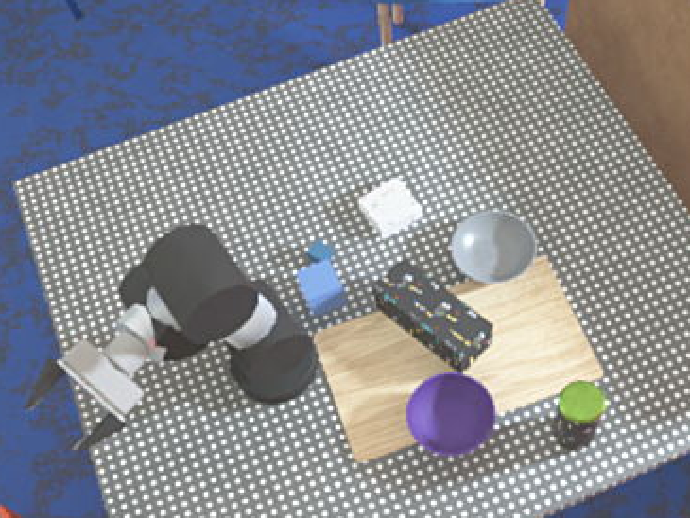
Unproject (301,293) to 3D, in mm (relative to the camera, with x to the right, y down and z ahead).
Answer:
(-72, 59, 1501)

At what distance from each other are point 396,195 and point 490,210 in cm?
16.5

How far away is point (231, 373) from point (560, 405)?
0.51m

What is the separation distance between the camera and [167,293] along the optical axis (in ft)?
3.71

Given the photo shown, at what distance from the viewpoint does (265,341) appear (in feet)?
4.16

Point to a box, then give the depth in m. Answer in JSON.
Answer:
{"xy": [433, 314], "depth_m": 1.370}

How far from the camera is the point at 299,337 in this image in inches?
50.90

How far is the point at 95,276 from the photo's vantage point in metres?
1.57

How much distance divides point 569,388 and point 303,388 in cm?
41.6

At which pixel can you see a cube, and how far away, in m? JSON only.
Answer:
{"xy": [320, 288], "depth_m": 1.435}

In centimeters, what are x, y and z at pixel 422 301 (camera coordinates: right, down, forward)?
(12.1, 6.6, 138.5)

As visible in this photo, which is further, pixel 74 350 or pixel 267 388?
pixel 267 388

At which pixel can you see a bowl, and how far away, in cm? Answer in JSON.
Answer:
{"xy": [450, 414], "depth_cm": 134.8}

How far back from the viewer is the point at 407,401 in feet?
4.51

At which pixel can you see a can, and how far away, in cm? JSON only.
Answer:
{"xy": [579, 414], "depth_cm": 120.2}

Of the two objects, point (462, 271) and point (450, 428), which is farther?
point (462, 271)

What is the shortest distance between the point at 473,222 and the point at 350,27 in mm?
1486

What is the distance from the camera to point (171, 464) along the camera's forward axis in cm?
137.1

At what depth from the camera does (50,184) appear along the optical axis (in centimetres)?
168.5

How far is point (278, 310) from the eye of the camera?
130.6 centimetres
